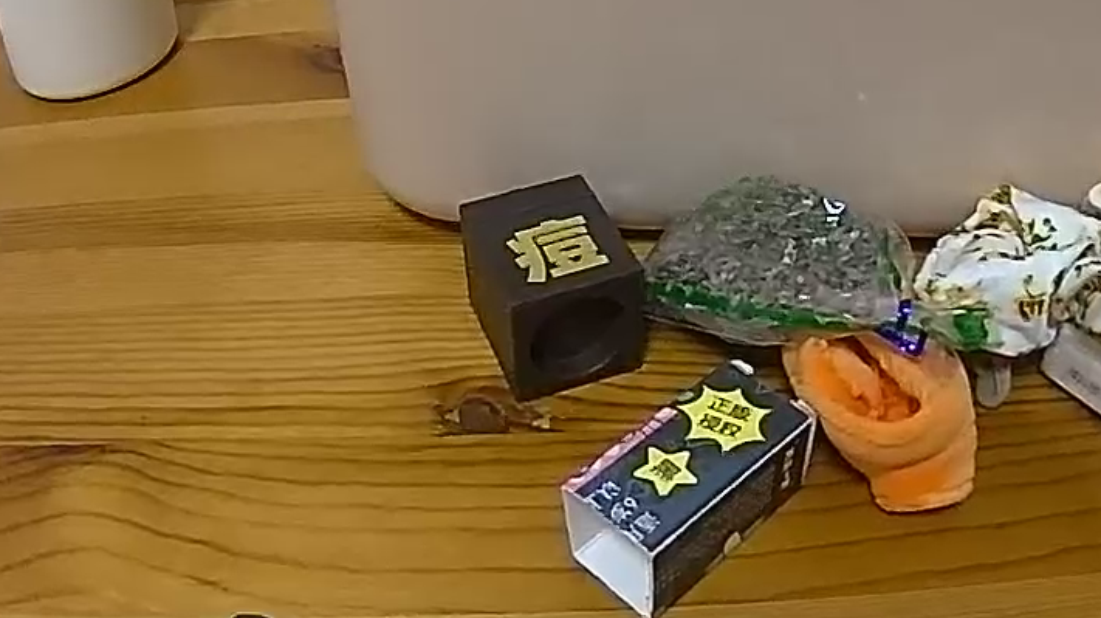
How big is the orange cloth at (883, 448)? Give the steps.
Real size: about 3.8 cm
Edge pixels: (876, 335), (887, 512)
Apparent size = sqrt((887 - 876)^2 + (512 - 335)^2) = 177 px
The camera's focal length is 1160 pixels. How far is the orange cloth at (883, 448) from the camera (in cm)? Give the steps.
Depth = focal length * real size / apparent size = 1160 * 3.8 / 177 = 24.9 cm
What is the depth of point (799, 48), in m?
0.26
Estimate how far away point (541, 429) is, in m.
0.26
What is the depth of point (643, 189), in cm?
29.0
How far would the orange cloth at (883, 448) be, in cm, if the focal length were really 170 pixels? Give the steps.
Depth = focal length * real size / apparent size = 170 * 3.8 / 177 = 3.6 cm
